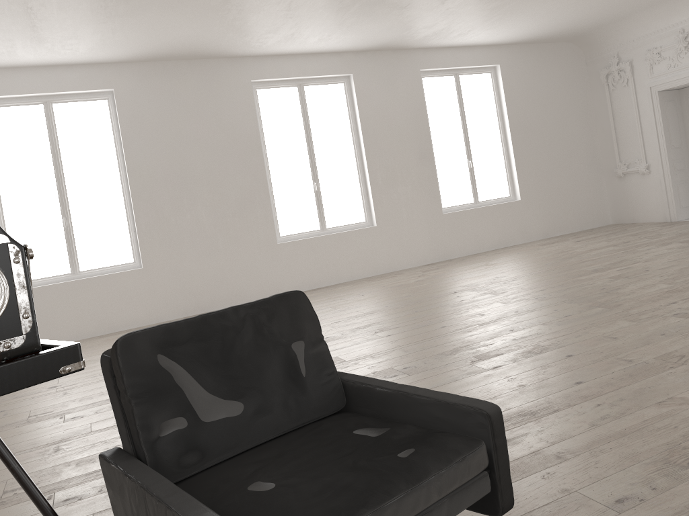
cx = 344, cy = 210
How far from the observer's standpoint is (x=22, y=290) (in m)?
1.59

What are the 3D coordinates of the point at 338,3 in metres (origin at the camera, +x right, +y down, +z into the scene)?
(-0.07, -2.64, 7.55)

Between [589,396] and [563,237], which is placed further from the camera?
[563,237]

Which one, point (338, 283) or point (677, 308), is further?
point (338, 283)

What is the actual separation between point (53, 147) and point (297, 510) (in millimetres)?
8070

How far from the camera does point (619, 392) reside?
3.33 metres

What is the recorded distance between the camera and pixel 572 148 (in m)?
12.0

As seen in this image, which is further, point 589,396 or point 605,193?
point 605,193

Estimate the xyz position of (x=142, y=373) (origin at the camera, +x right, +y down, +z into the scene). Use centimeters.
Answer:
(-67, 54, 198)

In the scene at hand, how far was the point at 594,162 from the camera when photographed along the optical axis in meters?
12.2

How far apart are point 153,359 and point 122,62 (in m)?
7.57

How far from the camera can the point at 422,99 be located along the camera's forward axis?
10638 mm

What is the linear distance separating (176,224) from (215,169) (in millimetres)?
1014

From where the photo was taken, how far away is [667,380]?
3381 mm

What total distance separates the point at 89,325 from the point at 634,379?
714cm

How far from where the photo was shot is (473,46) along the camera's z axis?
11.1m

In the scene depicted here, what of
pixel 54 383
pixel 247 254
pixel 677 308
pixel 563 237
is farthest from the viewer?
pixel 563 237

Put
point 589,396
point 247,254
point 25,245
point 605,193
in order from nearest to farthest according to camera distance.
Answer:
point 25,245 → point 589,396 → point 247,254 → point 605,193

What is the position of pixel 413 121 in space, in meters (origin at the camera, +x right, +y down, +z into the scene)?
(1.22, -1.58, 10.54)

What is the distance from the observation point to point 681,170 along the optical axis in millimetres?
11057

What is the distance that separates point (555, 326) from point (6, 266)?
4368mm

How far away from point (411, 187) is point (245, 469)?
28.8ft

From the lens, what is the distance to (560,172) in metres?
11.8
